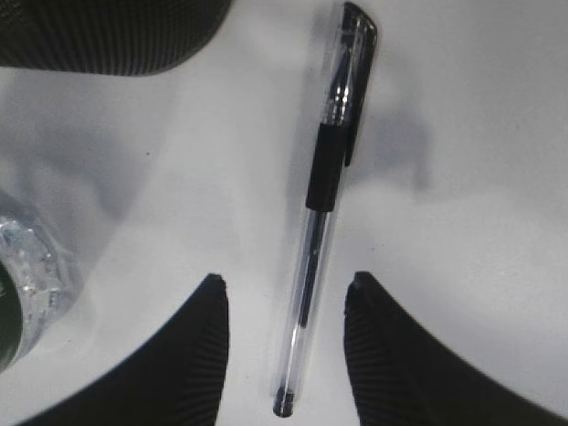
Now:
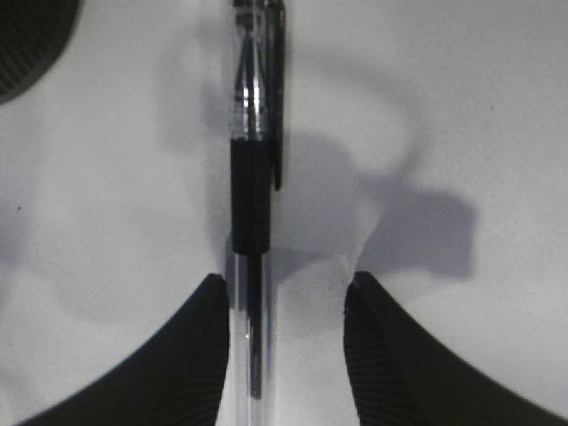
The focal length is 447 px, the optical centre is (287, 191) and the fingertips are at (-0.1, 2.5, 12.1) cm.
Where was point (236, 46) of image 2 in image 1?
[338, 56]
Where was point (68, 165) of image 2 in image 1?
[193, 126]
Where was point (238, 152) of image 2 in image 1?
[324, 134]
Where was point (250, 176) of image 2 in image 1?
[330, 152]
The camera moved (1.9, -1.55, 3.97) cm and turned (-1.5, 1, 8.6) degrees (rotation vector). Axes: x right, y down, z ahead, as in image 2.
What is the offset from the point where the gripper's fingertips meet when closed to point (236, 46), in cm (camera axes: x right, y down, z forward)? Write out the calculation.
In image 1: (338, 56)
Lens distortion: small
With the camera's turn undone = (338, 56) rotated by (1.5, -1, -8.6) degrees = (309, 38)
Parallax in x = 309 - 236 = 73 px
Pixels from centre = 309 - 287 = 22 px
Depth = (focal length * move right - pixels from centre * move ahead) / parallax = (447 * 1.9 - 22 * 3.97) / 73 = (849.3 - 87.34) / 73 = 761.96 / 73 = 10.4 cm
Right of the camera = (x - centre x) * depth / focal length = (236 - 287) * 10.4 / 447 = -1.2 cm
Down from the camera = (y - centre y) * depth / focal length = (46 - 191) * 10.4 / 447 = -3.4 cm
From the fingertips = (right, down, depth) - fingertips = (-1.2, -3.4, 10.4) - (-0.1, 2.5, 12.1) = (-1.1, -5.9, -1.7) cm
Between the fingers? no
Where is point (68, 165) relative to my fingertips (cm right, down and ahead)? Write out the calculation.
In image 1: (193, 126)
Lens distortion: small
With the camera's turn undone = (193, 126) rotated by (1.5, -1, -8.6) degrees = (175, 129)
Parallax in x = 175 - 68 = 107 px
Pixels from centre = 175 - 287 = -112 px
Depth = (focal length * move right - pixels from centre * move ahead) / parallax = (447 * 1.9 - (-112) * 3.97) / 107 = (849.3 - (-444.64)) / 107 = 1293.94 / 107 = 12.1 cm
Right of the camera = (x - centre x) * depth / focal length = (68 - 287) * 12.1 / 447 = -5.9 cm
Down from the camera = (y - centre y) * depth / focal length = (165 - 191) * 12.1 / 447 = -0.7 cm
From the fingertips = (right, down, depth) - fingertips = (-5.9, -0.7, 12.1) - (-0.1, 2.5, 12.1) = (-5.8, -3.2, 0.0) cm
Between the fingers? no
